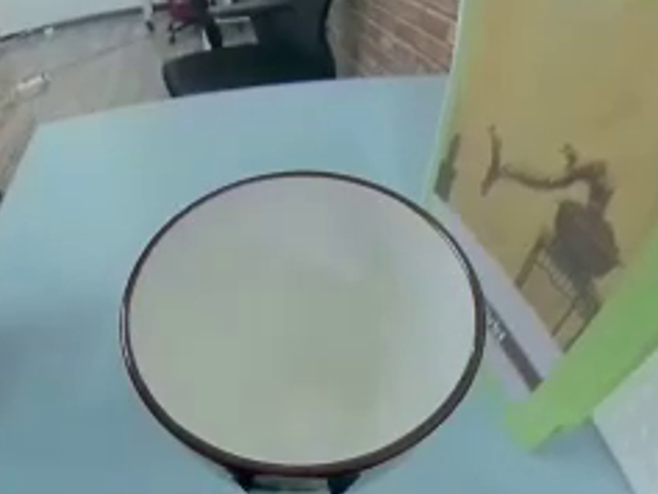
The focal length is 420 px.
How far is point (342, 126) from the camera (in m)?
0.47
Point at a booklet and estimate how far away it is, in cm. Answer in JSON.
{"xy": [634, 137], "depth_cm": 11.1}
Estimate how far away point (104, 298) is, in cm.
30.9
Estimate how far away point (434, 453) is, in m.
0.22
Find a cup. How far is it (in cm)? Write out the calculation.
Position in the image: (301, 314)
Edges: (126, 321), (478, 321)
Size in the image = 478 - 126 = 352 px
Actual size ~ 8.3 cm
Depth = focal length * actual size / size in the image = 420 * 8.3 / 352 = 9.9 cm
